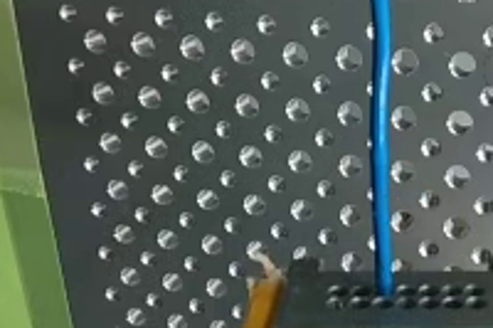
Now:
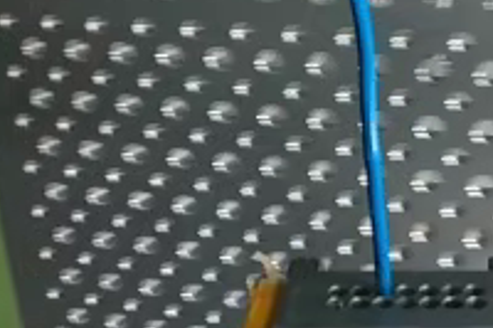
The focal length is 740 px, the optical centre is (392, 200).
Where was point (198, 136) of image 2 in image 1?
[268, 134]
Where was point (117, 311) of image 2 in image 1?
[175, 312]
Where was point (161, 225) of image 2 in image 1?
[226, 225]
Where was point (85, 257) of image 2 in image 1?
[144, 257]
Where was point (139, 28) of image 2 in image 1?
[210, 22]
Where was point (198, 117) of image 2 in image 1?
[270, 113]
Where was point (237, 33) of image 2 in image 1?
[317, 27]
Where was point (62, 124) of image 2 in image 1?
[126, 120]
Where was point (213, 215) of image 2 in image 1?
[282, 215]
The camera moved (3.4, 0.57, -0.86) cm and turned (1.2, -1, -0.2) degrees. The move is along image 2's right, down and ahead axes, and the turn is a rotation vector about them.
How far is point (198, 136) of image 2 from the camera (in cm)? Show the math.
Same point in image 1: (268, 134)
Lens distortion: small
Corrected for the turn = (268, 134) rotated by (-1.2, 1, 0.2) degrees = (282, 149)
Parallax in x = 282 - 198 = 84 px
Pixels from centre = 282 - 392 = -110 px
Depth = (focal length * move right - pixels from centre * move ahead) / parallax = (740 * 3.4 - (-110) * (-0.86)) / 84 = (2516 - 94.6) / 84 = 2421.4 / 84 = 28.8 cm
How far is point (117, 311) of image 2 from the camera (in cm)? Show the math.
Same point in image 1: (175, 312)
Lens distortion: small
Corrected for the turn = (175, 312) rotated by (-1.2, 1, 0.2) degrees = (188, 327)
Parallax in x = 188 - 117 = 71 px
Pixels from centre = 188 - 392 = -204 px
Depth = (focal length * move right - pixels from centre * move ahead) / parallax = (740 * 3.4 - (-204) * (-0.86)) / 71 = (2516 - 175.44) / 71 = 2340.56 / 71 = 33.0 cm
